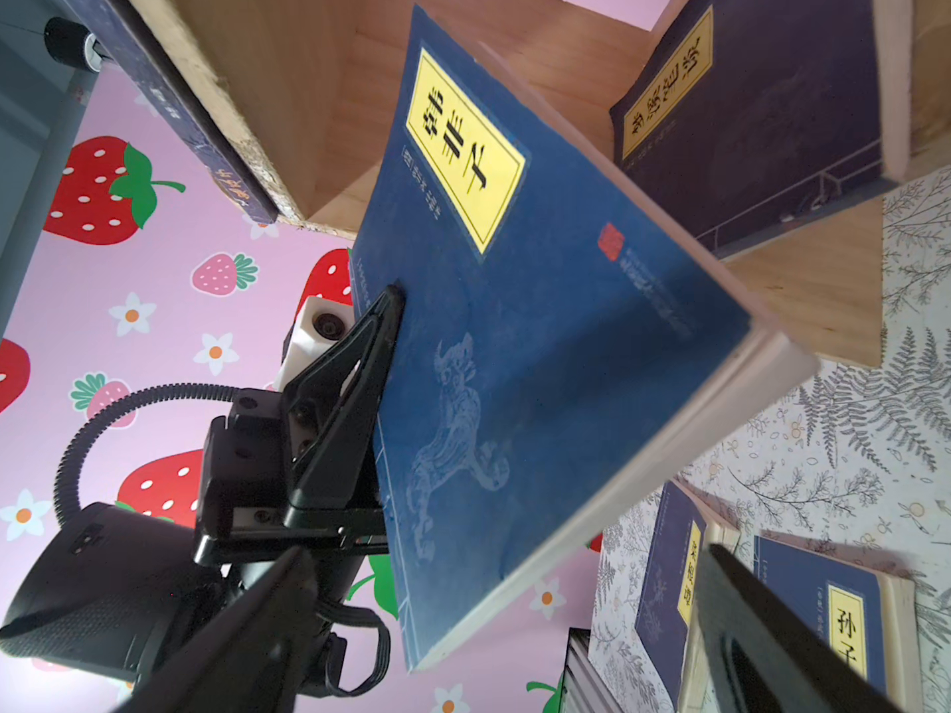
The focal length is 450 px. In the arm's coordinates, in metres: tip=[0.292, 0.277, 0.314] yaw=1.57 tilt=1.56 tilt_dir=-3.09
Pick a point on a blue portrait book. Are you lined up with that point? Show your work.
Blue portrait book: pixel (852, 603)
Going straight down, the gripper lands at: (508, 575)
Gap right in the picture ≈ -0.140 m (as if seen from straight overhead; perspective puts the point's pixel right of the landing spot)
Gap up in the picture ≈ 0.119 m (as if seen from straight overhead; perspective puts the point's pixel below the landing spot)
Picture right, in the arm's axes = (cos(yaw), sin(yaw)) = (cos(1.57), sin(1.57)) = (0.001, 1.000)
Picture up, in the arm's axes = (-sin(yaw), cos(yaw)) = (-1.000, 0.001)
Move = gap right × picture right + gap up × picture up = -0.140 × (0.001, 1.000) + 0.119 × (-1.000, 0.001) = (-0.119, -0.140) m
New position = tip + move = (0.292, 0.277) + (-0.119, -0.140) = (0.173, 0.137) m
Length of the move = √((-0.119)² + (-0.140)²) = 0.184 m
Lined up (within 0.02 m)? 0.184 ≥ 0.02, so no
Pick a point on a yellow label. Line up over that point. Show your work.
Yellow label: pixel (688, 64)
Going straight down, the gripper lands at: (508, 575)
Gap right in the picture ≈ 0.106 m
Gap up in the picture ≈ 0.203 m
Picture right, in the arm's axes = (cos(yaw), sin(yaw)) = (cos(1.57), sin(1.57)) = (0.001, 1.000)
Picture up, in the arm's axes = (-sin(yaw), cos(yaw)) = (-1.000, 0.001)
Move = gap right × picture right + gap up × picture up = 0.106 × (0.001, 1.000) + 0.203 × (-1.000, 0.001) = (-0.203, 0.106) m
New position = tip + move = (0.292, 0.277) + (-0.203, 0.106) = (0.089, 0.383) m
Length of the move = √((-0.203)² + 0.106²) = 0.229 m
Already lined up (within 0.02 m)? 0.229 ≥ 0.02, so no
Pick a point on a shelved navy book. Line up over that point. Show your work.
Shelved navy book: pixel (759, 119)
Going straight down, the gripper lands at: (508, 575)
Gap right in the picture ≈ 0.093 m
Gap up in the picture ≈ 0.126 m
Picture right, in the arm's axes = (cos(yaw), sin(yaw)) = (cos(1.57), sin(1.57)) = (0.001, 1.000)
Picture up, in the arm's axes = (-sin(yaw), cos(yaw)) = (-1.000, 0.001)
Move = gap right × picture right + gap up × picture up = 0.093 × (0.001, 1.000) + 0.126 × (-1.000, 0.001) = (-0.126, 0.093) m
New position = tip + move = (0.292, 0.277) + (-0.126, 0.093) = (0.166, 0.370) m
Length of the move = √((-0.126)² + 0.093²) = 0.157 m
Already lined up (within 0.02 m)? 0.157 ≥ 0.02, so no
